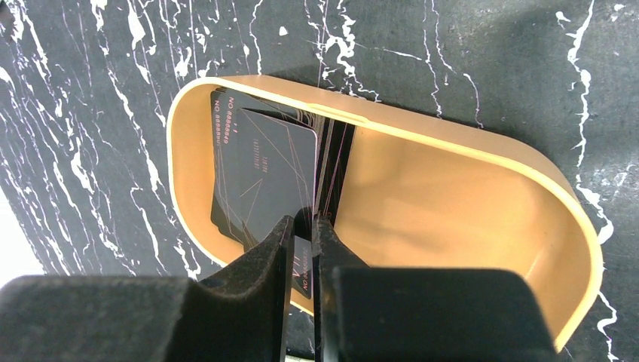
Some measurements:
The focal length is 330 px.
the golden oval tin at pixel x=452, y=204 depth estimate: 15.1 cm
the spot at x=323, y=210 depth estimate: 16.3 cm
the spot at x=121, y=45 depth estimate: 23.3 cm
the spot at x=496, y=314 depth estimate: 3.1 cm
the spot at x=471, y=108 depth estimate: 13.5 cm
